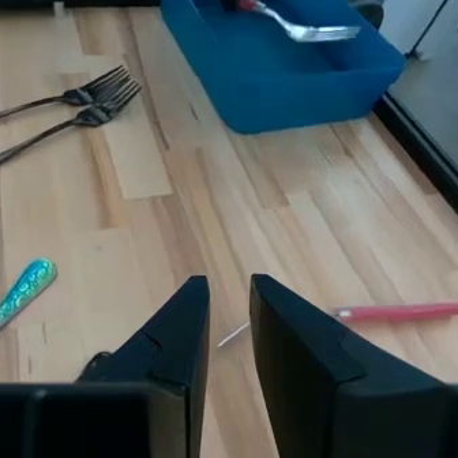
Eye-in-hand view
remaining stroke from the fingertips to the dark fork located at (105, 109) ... 32.8 cm
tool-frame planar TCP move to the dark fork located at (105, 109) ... left 9.3 cm and up 0.3 cm
